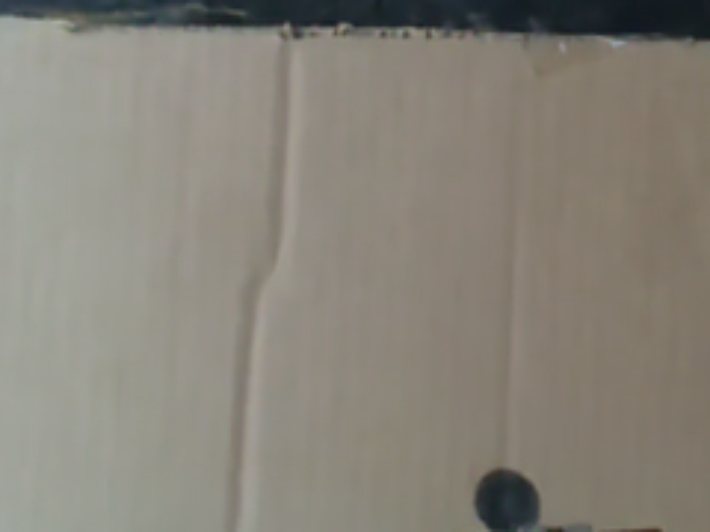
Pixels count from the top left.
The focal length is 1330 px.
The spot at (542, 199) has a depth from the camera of 44cm.
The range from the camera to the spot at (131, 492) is 46cm.
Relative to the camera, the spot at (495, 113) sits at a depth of 44cm.
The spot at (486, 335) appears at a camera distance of 45cm.
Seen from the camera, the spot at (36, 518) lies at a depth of 47cm.
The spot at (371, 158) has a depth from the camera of 45cm.
